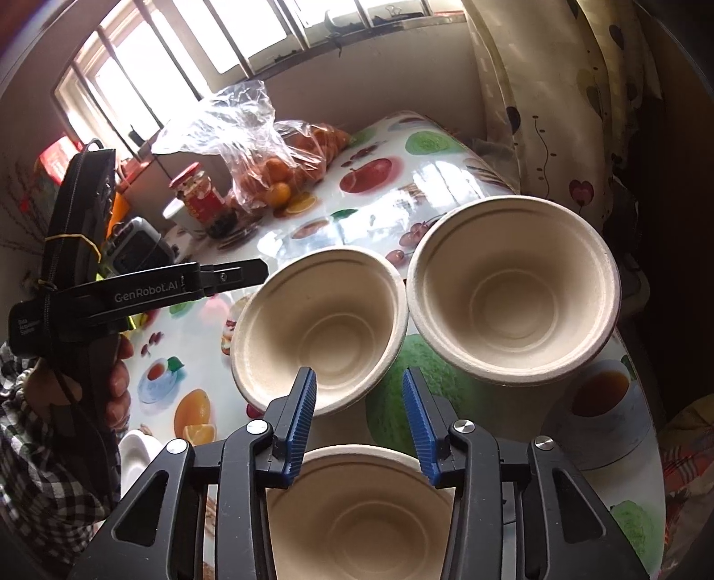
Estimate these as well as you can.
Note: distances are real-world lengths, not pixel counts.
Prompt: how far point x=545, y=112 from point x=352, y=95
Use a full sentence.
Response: The direct distance between point x=545, y=112 and point x=352, y=95 works out to 0.399 meters.

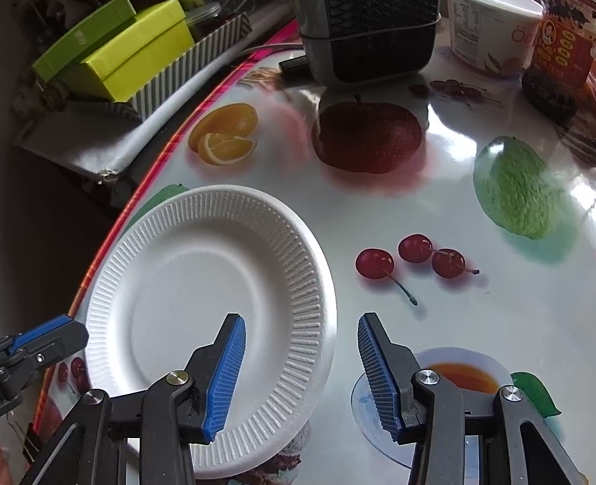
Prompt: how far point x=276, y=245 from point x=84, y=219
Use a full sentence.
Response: The direct distance between point x=276, y=245 and point x=84, y=219 works out to 1.024 meters.

